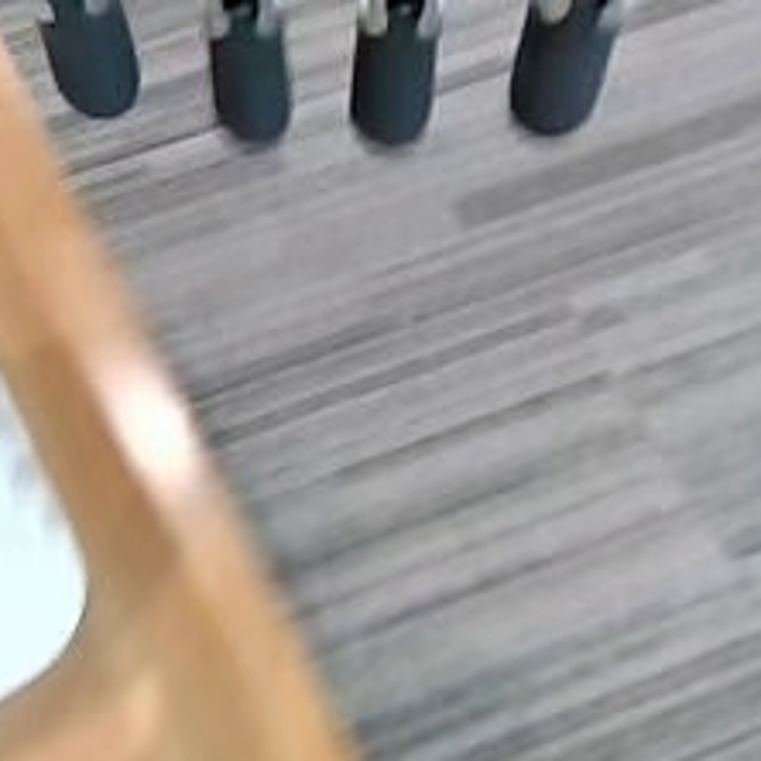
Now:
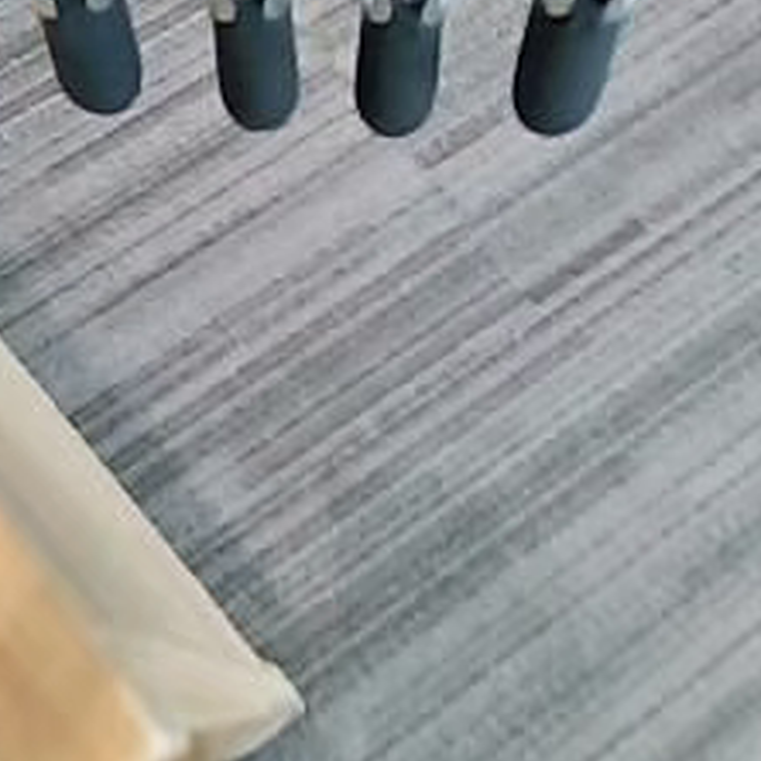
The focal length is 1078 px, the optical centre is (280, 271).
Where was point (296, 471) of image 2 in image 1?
out of view
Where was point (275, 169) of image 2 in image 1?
[575, 527]
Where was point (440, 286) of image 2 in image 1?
[740, 700]
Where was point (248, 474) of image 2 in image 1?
out of view
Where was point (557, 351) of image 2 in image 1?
out of view
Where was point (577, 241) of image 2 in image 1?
out of view
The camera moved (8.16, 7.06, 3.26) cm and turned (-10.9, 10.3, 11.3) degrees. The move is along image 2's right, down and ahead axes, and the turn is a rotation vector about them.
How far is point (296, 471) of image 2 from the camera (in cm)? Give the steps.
Same point in image 1: out of view, so can't triangulate
Depth ≈ 65.6 cm
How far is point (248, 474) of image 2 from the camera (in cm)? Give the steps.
Same point in image 1: out of view, so can't triangulate
Depth ≈ 65.6 cm
